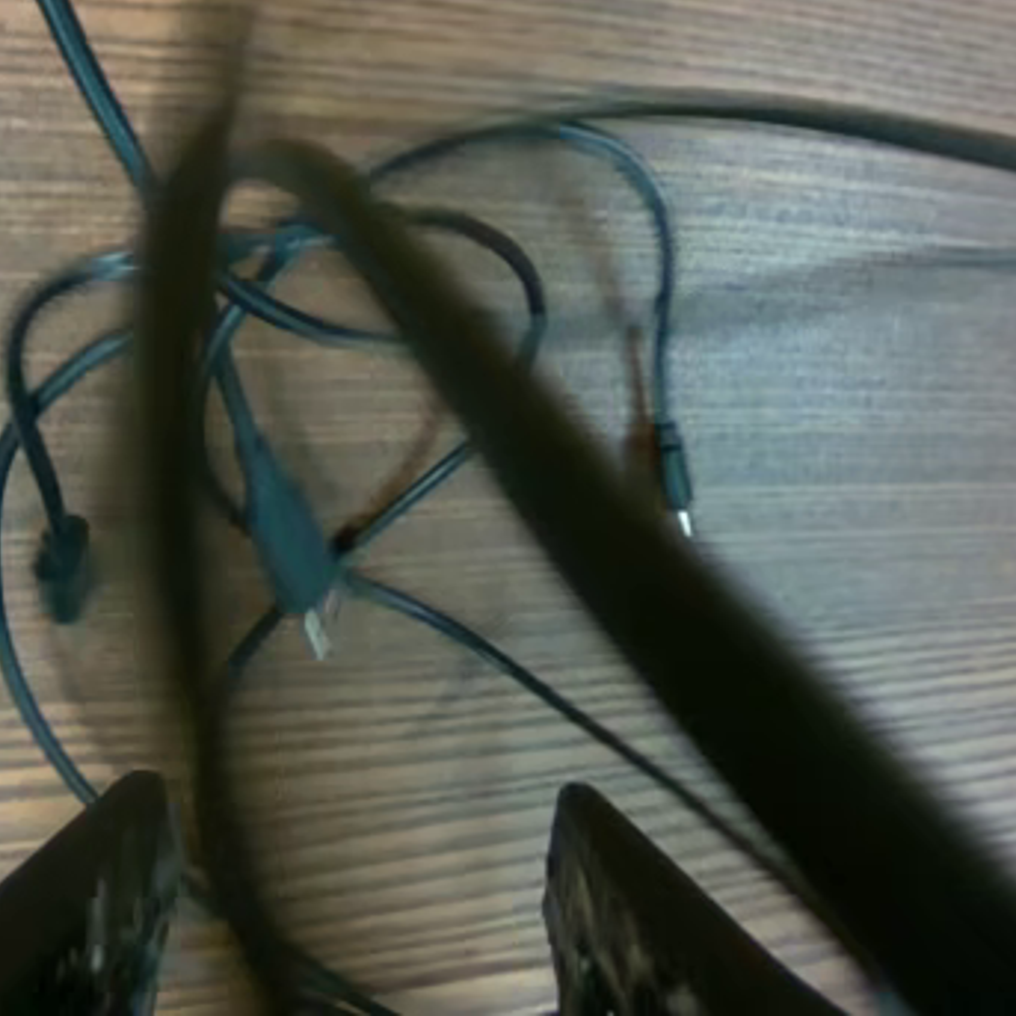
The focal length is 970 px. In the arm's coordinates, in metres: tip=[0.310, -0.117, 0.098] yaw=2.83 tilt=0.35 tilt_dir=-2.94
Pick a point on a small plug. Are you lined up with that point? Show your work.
Small plug: pixel (63, 561)
Spot straight below the gripper: (200, 501)
Offset right in the picture ≈ -0.028 m
Offset up in the picture ≈ -0.011 m
Picture right, in the arm's axes = (cos(yaw), sin(yaw)) = (cos(2.83), sin(2.83)) = (-0.952, 0.307)
Picture up, in the arm's axes = (-sin(yaw), cos(yaw)) = (-0.307, -0.952)
Move = offset right × picture right + offset up × picture up = -0.028 × (-0.952, 0.307) + (-0.011) × (-0.307, -0.952) = (0.030, 0.002) m
Goal = tip + move = (0.310, -0.117) + (0.030, 0.002) = (0.340, -0.115) m
Distance to move = √(0.030² + 0.002²) = 0.030 m
Lined up (within 0.02 m)? 0.030 ≥ 0.02, so no
